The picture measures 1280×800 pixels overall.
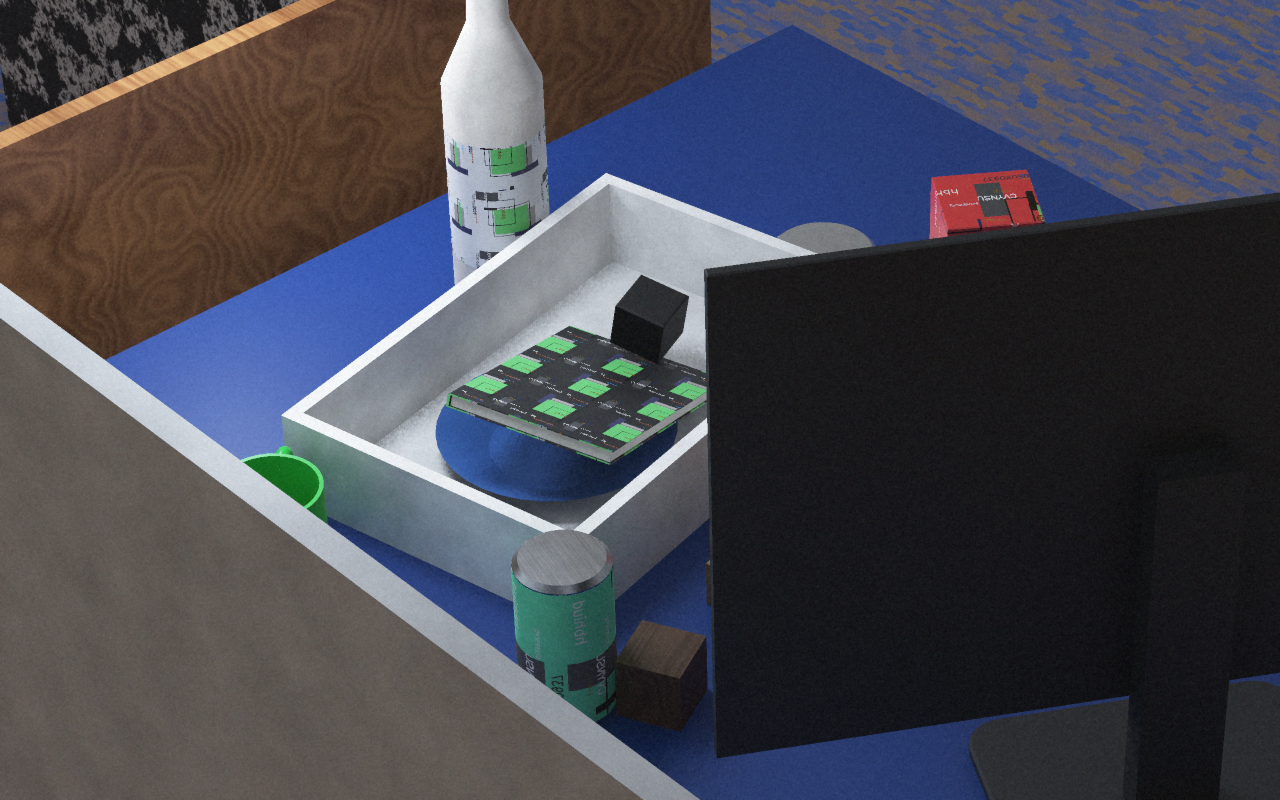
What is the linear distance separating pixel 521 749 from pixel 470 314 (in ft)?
2.938

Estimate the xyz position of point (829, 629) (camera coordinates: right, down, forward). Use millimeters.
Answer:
(114, 138, 2188)

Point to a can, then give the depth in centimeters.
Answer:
(567,617), 233.4 centimeters

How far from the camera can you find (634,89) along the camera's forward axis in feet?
10.507

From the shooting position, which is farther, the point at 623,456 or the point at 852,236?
the point at 852,236

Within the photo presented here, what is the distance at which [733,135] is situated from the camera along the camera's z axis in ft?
9.781

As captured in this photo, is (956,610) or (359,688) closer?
(359,688)

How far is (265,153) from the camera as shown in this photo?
293.4 centimetres

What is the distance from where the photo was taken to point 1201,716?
2.253m

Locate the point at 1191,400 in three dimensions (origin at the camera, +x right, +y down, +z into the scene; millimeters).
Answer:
(324, 0, 2138)

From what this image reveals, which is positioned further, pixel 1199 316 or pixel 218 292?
pixel 218 292

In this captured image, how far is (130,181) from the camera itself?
2.849m

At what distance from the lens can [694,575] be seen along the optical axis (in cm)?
252.2

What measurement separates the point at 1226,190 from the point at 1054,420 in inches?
94.37

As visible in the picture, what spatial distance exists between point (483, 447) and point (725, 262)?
256 millimetres

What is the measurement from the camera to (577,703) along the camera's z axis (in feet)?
7.803

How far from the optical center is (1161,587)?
2.184 meters

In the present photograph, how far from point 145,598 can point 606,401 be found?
1.817 feet
